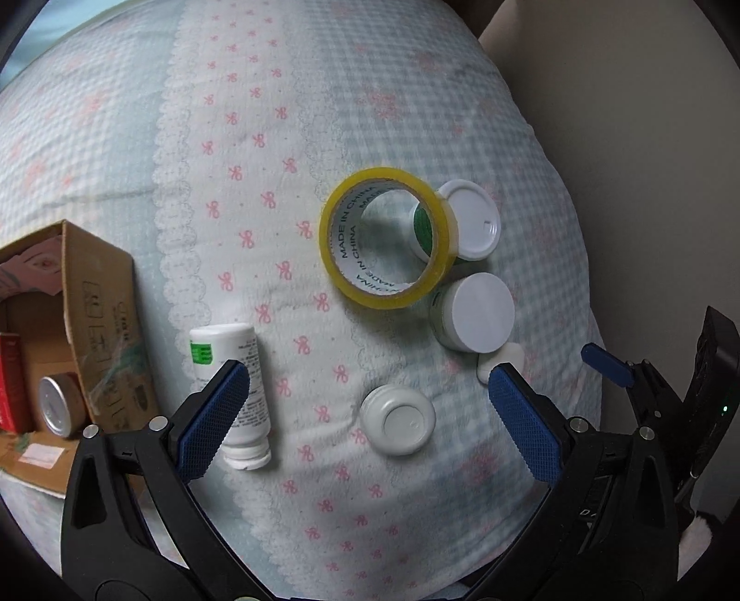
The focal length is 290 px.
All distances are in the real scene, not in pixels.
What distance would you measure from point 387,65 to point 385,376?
0.35m

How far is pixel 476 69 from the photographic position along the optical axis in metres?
0.33

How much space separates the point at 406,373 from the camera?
0.24m

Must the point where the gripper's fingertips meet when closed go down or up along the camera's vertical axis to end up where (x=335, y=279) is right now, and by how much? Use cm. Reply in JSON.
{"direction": "up", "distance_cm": 3.7}

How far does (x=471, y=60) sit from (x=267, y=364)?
50.1 cm

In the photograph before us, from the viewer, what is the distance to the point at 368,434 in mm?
188

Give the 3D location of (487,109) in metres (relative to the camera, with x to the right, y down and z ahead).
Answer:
(0.162, -0.238, 0.315)

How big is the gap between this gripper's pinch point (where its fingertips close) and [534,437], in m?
0.08

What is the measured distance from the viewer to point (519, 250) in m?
0.29

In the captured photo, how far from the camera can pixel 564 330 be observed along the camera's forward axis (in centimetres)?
30.3

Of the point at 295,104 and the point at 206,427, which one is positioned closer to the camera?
the point at 206,427

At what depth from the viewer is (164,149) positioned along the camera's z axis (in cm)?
18.9

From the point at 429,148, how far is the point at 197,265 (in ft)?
0.82

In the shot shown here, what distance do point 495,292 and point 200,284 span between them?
244 mm

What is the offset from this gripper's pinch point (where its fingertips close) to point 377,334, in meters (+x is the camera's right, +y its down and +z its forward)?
(0.006, 0.008, 0.106)

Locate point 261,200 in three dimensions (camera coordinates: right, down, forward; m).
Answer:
(-0.090, -0.068, 0.217)

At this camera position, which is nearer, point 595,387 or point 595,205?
point 595,387

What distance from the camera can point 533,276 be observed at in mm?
294

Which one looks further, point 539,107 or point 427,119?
point 539,107

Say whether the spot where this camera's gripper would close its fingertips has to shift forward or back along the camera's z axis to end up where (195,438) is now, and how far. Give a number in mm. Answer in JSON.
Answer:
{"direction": "back", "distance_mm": 64}

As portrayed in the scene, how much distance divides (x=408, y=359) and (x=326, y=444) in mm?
103

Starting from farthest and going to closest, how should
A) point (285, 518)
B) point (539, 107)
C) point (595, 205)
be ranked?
1. point (539, 107)
2. point (595, 205)
3. point (285, 518)

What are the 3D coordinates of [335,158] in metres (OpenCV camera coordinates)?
(-0.031, -0.113, 0.241)

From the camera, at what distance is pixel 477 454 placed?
0.790 feet

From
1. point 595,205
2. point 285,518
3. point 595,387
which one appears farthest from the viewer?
point 595,205

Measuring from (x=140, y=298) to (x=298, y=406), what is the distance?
0.524ft

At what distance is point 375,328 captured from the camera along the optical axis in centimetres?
23.7
